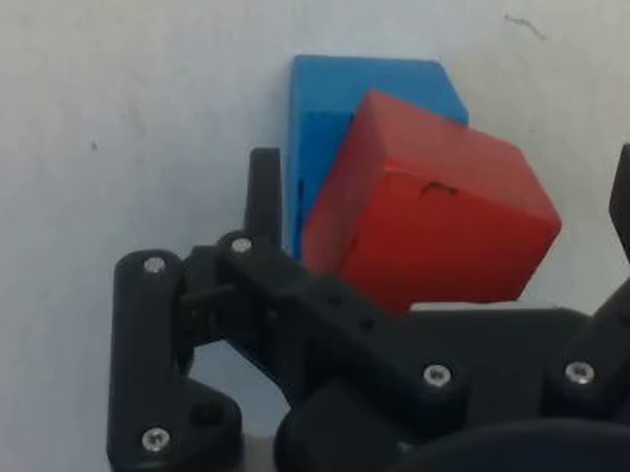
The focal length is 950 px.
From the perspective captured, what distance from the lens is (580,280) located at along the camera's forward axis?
364mm

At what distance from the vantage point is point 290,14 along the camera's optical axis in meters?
0.310

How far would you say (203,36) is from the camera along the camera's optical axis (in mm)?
311

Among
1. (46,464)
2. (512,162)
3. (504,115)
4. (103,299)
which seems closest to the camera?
(512,162)

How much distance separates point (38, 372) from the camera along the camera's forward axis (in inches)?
14.50

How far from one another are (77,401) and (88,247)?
7.0 cm

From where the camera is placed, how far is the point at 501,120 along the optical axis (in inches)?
13.02

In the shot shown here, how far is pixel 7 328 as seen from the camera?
35.8 centimetres

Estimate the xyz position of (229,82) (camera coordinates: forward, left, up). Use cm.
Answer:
(31.9, 2.8, 5.0)

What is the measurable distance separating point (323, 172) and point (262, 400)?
0.136 meters

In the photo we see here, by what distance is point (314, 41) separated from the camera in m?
0.314

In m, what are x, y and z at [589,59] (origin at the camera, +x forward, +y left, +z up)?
(0.323, -0.091, 0.059)

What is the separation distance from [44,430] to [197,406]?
0.256 metres

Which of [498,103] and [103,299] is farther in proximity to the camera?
[103,299]

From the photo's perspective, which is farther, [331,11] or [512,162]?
[331,11]

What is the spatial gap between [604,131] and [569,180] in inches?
0.81

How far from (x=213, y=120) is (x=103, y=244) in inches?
2.45

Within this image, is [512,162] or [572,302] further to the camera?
[572,302]

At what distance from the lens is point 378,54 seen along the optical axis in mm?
317

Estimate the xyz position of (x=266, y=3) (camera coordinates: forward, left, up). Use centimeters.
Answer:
(30.8, 1.5, 7.3)

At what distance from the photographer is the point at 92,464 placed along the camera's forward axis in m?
0.391

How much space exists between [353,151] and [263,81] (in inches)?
3.00

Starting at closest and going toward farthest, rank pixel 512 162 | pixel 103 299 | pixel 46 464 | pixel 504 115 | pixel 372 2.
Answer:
pixel 512 162 < pixel 372 2 < pixel 504 115 < pixel 103 299 < pixel 46 464
